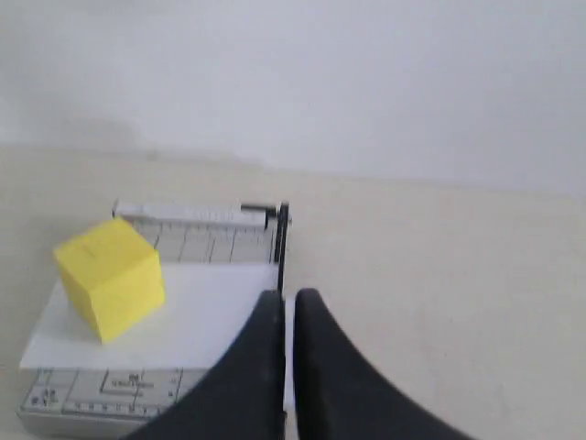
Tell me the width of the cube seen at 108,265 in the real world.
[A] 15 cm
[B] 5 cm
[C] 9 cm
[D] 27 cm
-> [C]
